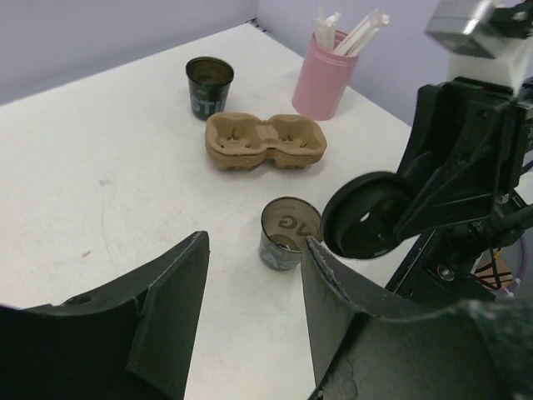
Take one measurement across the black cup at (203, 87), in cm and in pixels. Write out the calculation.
Actual size ≈ 7.5 cm
Edge pixels: (189, 90), (229, 84)
Size in pixels = √((229 - 189)² + (90 - 84)²) = 40 px
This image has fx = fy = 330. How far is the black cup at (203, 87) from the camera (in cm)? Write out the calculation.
Depth = focal length · actual size / size in pixels = 330 · 7.5 / 40 = 61.9 cm
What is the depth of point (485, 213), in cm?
27.3
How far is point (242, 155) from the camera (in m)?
0.541
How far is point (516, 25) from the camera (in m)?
0.206
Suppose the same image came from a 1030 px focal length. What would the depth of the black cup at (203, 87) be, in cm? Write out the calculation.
Depth = focal length · actual size / size in pixels = 1030 · 7.5 / 40 = 193.1 cm
